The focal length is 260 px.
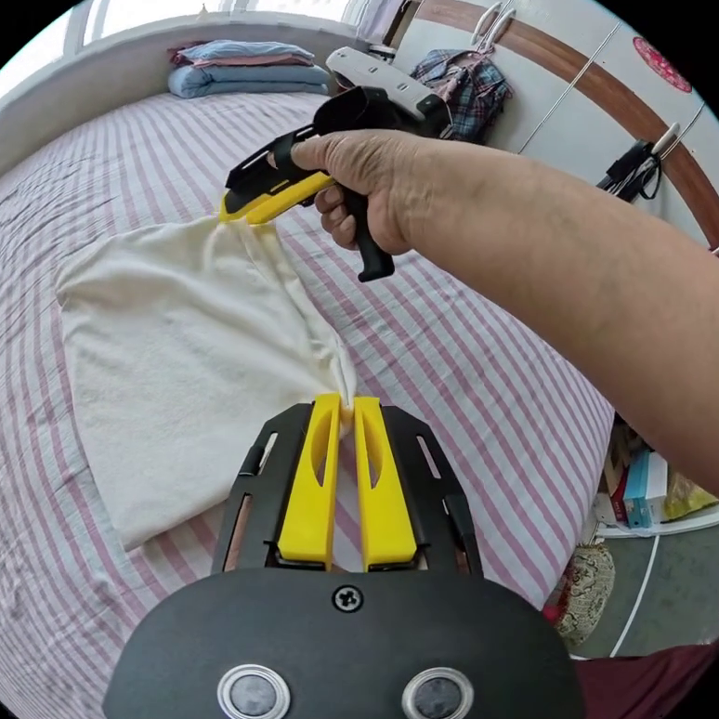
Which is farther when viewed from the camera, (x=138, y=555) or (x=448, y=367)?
(x=448, y=367)

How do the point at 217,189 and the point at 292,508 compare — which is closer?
the point at 292,508

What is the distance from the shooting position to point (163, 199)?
26.5 cm

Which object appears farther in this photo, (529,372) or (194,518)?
(529,372)

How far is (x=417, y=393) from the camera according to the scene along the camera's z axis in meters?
0.26

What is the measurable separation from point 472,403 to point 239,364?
9.45 inches

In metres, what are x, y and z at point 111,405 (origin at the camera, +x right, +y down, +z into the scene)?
(-0.207, 0.031, 0.153)

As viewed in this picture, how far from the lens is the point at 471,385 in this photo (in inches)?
11.15

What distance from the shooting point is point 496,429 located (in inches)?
10.67

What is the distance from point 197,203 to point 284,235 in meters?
0.14

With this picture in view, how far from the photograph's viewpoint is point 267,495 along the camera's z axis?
2.69 inches

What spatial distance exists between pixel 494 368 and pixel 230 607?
339mm

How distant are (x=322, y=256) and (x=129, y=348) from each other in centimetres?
22.8

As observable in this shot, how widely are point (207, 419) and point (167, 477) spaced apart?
0.181 ft

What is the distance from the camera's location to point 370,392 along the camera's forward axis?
0.792 feet

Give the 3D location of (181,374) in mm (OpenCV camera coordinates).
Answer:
(-144, 9, 182)

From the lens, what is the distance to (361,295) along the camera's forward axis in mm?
289

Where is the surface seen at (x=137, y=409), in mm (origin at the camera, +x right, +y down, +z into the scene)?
(-180, 35, 161)

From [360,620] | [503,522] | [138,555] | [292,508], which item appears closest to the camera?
[360,620]

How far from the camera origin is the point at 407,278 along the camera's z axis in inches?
12.64

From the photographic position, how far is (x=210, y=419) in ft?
0.58

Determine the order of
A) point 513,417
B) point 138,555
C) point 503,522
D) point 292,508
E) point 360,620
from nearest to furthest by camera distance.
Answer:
point 360,620 → point 292,508 → point 138,555 → point 503,522 → point 513,417

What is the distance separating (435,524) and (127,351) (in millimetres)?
257
